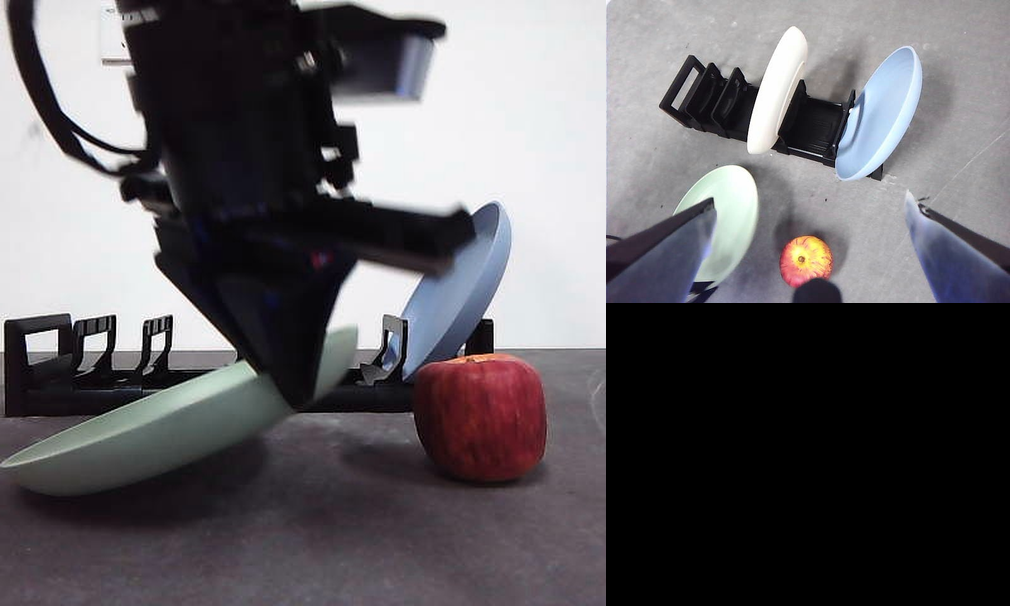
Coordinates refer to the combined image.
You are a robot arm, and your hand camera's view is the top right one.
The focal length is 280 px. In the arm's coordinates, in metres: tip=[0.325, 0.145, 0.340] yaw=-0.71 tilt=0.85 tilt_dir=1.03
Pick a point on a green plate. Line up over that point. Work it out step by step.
Green plate: pixel (723, 218)
Spot straight below the gripper: (850, 265)
Error right in the image: about -0.209 m
Error up in the image: about 0.075 m
Image right, in the arm's axes = (cos(yaw), sin(yaw)) = (cos(-0.71), sin(-0.71)) = (0.758, -0.652)
Image up, in the arm's axes = (-sin(yaw), cos(yaw)) = (0.652, 0.758)
Move = error right * image right + error up * image up = -0.209 * (0.758, -0.652) + 0.075 * (0.652, 0.758) = (-0.110, 0.193) m
New position = tip + move = (0.325, 0.145) + (-0.110, 0.193) = (0.215, 0.338) m
Length of the move = sqrt((-0.110)^2 + 0.193^2) = 0.222 m
Lined up before the move (within 0.02 m)? 0.222 >= 0.02, so no
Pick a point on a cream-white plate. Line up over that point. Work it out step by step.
Cream-white plate: pixel (777, 88)
Spot straight below the gripper: (850, 265)
Error right in the image: about -0.065 m
Error up in the image: about 0.174 m
Image right, in the arm's axes = (cos(yaw), sin(yaw)) = (cos(-0.71), sin(-0.71)) = (0.758, -0.652)
Image up, in the arm's axes = (-sin(yaw), cos(yaw)) = (0.652, 0.758)
Move = error right * image right + error up * image up = -0.065 * (0.758, -0.652) + 0.174 * (0.652, 0.758) = (0.064, 0.174) m
New position = tip + move = (0.325, 0.145) + (0.064, 0.174) = (0.389, 0.319) m
Length of the move = sqrt(0.064^2 + 0.174^2) = 0.185 m
Lined up before the move (within 0.02 m)? 0.185 >= 0.02, so no
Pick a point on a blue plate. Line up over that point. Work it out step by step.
Blue plate: pixel (880, 113)
Spot straight below the gripper: (850, 265)
Error right in the image: about 0.057 m
Error up in the image: about 0.196 m
Image right, in the arm's axes = (cos(yaw), sin(yaw)) = (cos(-0.71), sin(-0.71)) = (0.758, -0.652)
Image up, in the arm's axes = (-sin(yaw), cos(yaw)) = (0.652, 0.758)
Move = error right * image right + error up * image up = 0.057 * (0.758, -0.652) + 0.196 * (0.652, 0.758) = (0.171, 0.111) m
New position = tip + move = (0.325, 0.145) + (0.171, 0.111) = (0.496, 0.256) m
Length of the move = sqrt(0.171^2 + 0.111^2) = 0.204 m
Lined up before the move (within 0.02 m)? 0.204 >= 0.02, so no
